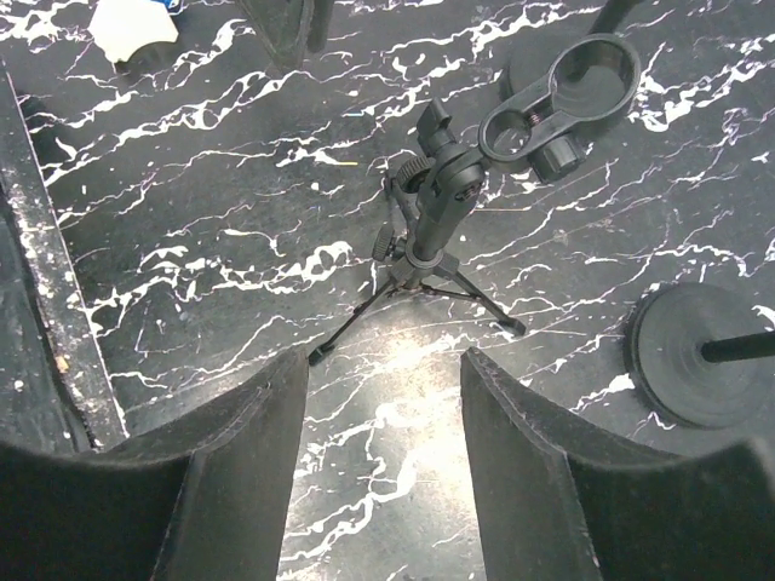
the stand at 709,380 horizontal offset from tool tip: 24.4 cm right
